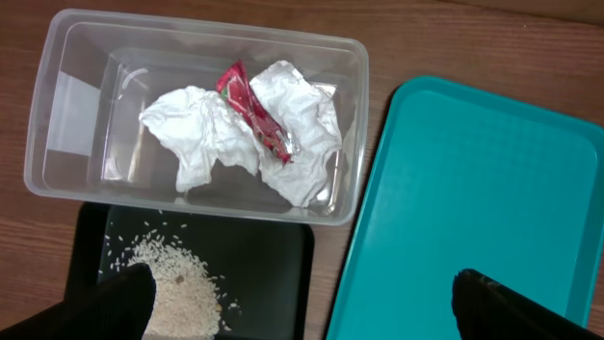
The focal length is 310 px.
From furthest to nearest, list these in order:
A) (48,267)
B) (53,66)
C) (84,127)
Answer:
(48,267)
(84,127)
(53,66)

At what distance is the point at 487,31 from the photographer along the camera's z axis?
42.3 centimetres

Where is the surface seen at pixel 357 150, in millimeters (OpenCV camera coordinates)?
(54, -19, 303)

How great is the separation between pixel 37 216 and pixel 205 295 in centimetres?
23.7

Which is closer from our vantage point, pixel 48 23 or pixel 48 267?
pixel 48 267

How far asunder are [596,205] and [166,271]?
554 mm

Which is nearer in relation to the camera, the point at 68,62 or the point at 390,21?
the point at 68,62

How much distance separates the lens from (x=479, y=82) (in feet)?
1.367

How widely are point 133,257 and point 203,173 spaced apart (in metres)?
0.139

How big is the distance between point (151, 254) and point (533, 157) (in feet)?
1.669

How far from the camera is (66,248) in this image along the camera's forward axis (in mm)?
393

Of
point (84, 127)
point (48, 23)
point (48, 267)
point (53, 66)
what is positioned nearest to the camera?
point (53, 66)

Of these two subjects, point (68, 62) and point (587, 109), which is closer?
point (68, 62)

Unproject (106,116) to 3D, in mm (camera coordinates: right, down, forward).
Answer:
(-244, -67, 391)

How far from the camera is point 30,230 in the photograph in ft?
1.295

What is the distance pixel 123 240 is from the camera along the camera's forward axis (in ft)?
1.286

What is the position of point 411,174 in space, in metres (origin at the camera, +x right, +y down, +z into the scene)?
(0.143, 0.006, 0.404)

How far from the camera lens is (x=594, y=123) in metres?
0.400

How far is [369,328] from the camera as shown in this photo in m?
0.386

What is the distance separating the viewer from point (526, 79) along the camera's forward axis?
41.7 cm

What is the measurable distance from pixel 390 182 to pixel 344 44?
183mm

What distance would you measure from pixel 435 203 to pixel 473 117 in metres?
0.127

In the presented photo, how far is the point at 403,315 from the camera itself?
38.8cm
